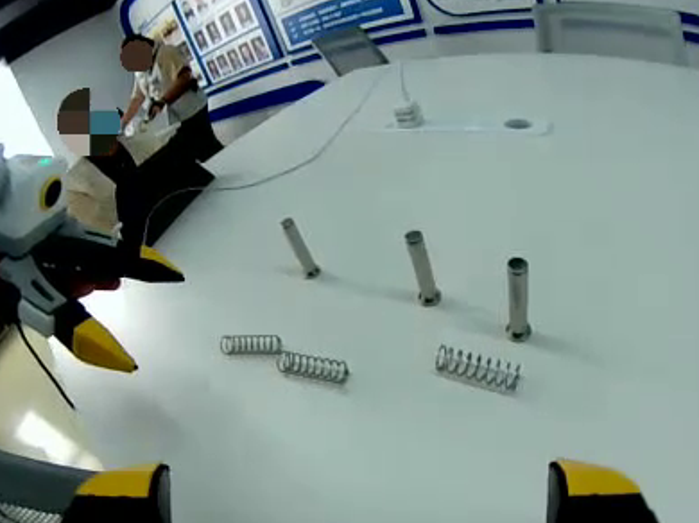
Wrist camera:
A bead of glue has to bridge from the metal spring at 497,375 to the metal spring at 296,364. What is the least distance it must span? About 2 in
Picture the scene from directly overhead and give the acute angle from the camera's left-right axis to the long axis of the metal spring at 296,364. About 24°
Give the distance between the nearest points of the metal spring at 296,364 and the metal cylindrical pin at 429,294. About 3 in
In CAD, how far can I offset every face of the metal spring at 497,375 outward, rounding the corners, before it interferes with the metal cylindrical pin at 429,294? About 2 in
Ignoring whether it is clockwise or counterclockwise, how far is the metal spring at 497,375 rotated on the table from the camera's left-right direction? About 35°
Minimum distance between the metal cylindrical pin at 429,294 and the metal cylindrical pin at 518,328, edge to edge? About 2 in
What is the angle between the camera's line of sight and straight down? About 55°
